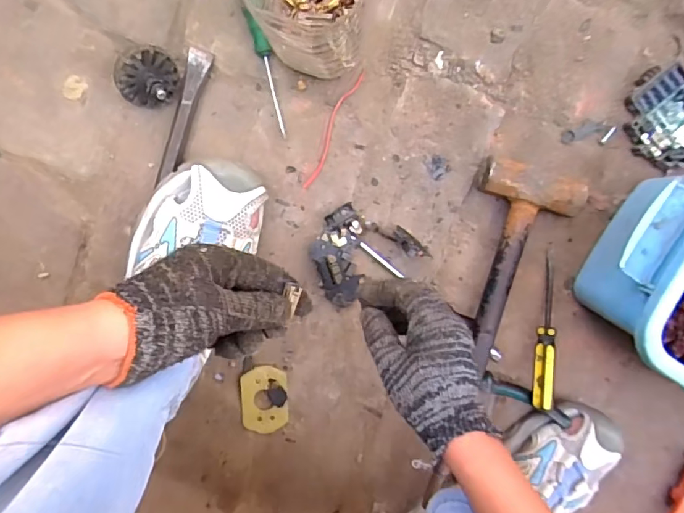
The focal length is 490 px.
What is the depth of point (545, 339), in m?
0.50
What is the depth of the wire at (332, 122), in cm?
49.5
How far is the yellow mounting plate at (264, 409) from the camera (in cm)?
53.0
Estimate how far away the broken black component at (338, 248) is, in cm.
50.8
